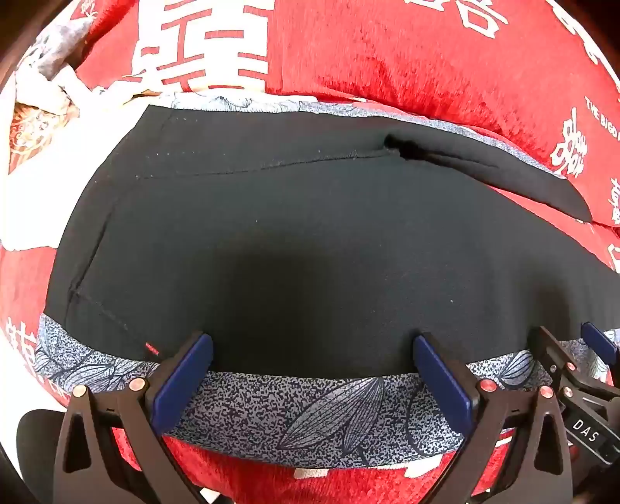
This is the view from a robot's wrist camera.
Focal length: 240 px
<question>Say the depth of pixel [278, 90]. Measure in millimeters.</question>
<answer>Estimated at 382 millimeters.</answer>
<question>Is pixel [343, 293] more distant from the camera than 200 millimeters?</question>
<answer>No</answer>
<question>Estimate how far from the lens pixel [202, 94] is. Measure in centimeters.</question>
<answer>Depth: 33.6 centimeters.</answer>
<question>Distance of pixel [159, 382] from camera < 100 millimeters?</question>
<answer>Yes</answer>
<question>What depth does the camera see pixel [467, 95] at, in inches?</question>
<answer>About 12.1 inches.</answer>
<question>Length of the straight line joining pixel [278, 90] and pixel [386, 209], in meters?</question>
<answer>Looks like 0.401 meters.</answer>
